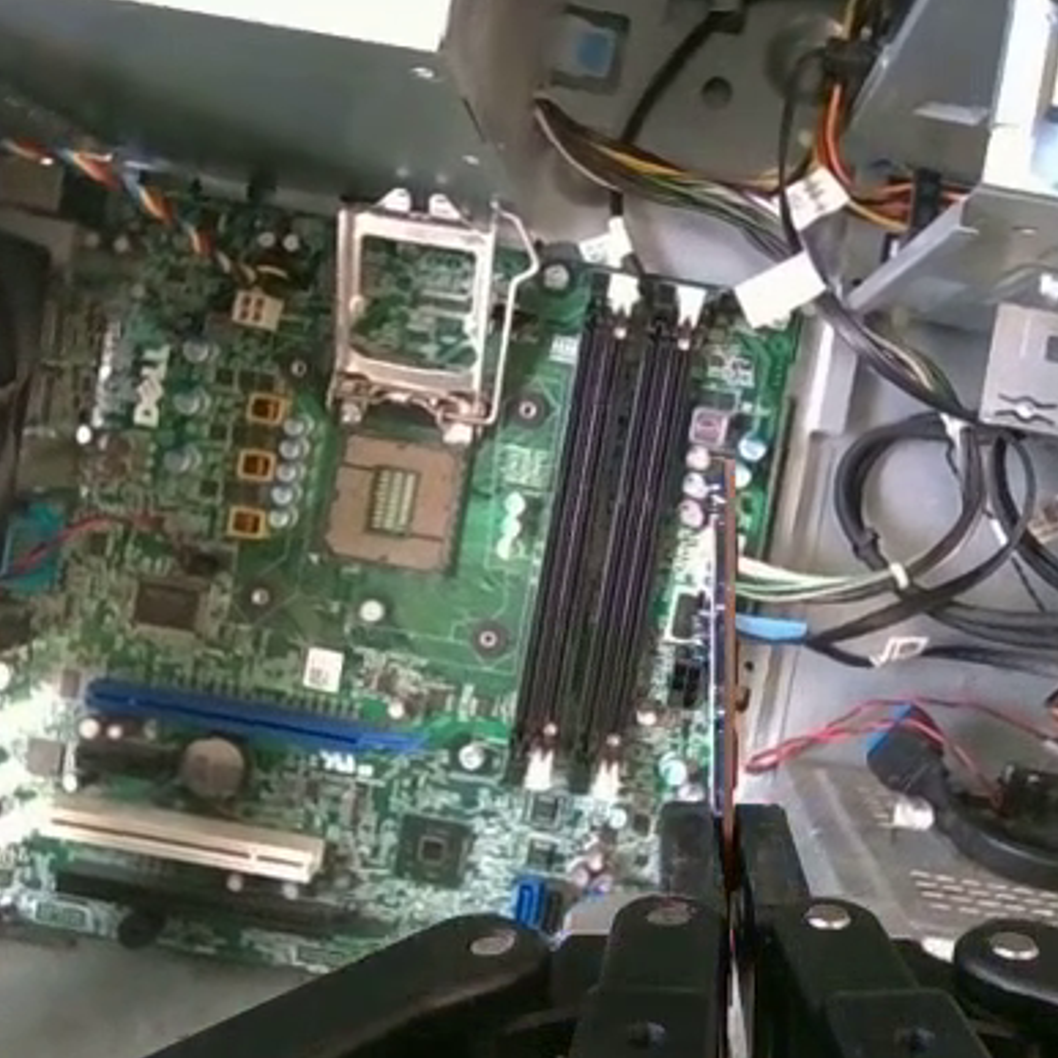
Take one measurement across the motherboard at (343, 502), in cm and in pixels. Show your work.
Physical size: about 24.4 cm
Edge pixels: (271, 963), (388, 215)
Size in the image = sqrt((388 - 271)^2 + (963 - 215)^2) = 757 px
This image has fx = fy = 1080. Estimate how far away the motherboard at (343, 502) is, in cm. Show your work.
Depth = focal length * physical size / size in the image = 1080 * 24.4 / 757 = 34.8 cm
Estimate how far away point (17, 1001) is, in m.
0.318
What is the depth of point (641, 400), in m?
0.342
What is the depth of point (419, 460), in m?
0.347
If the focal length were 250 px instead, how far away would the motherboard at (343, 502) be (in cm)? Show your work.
Depth = focal length * physical size / size in the image = 250 * 24.4 / 757 = 8.1 cm
